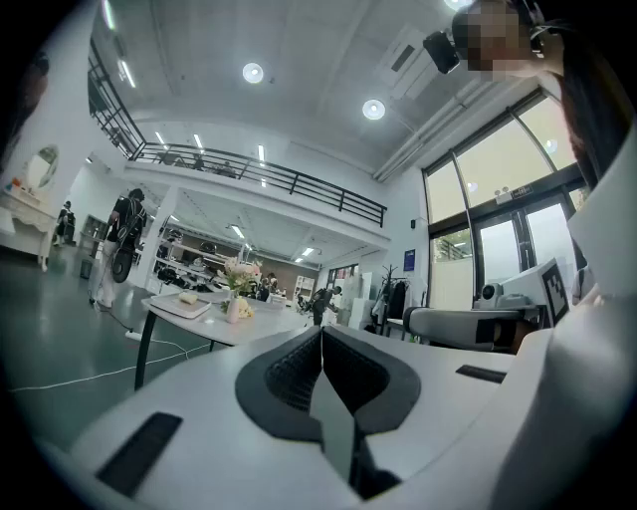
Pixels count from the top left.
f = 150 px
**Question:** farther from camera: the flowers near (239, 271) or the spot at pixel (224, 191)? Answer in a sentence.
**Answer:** Between the spot at pixel (224, 191) and the flowers near (239, 271), the one that lies farther from the camera is the spot at pixel (224, 191).

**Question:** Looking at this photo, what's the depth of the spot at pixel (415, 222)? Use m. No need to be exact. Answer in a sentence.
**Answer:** From the viewpoint of this photo, the spot at pixel (415, 222) is 2.8 meters away.

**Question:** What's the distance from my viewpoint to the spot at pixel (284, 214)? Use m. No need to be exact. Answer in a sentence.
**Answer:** Along the camera's viewing axis, the spot at pixel (284, 214) is 2.8 meters out.

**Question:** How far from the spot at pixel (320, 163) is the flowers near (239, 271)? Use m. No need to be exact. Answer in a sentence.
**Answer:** Taking depth into account, the flowers near (239, 271) and the spot at pixel (320, 163) are 4.0 meters apart.

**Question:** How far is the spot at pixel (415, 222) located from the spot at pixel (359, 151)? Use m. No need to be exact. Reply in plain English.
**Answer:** Straight-line distance, the spot at pixel (415, 222) to the spot at pixel (359, 151): 2.6 meters.

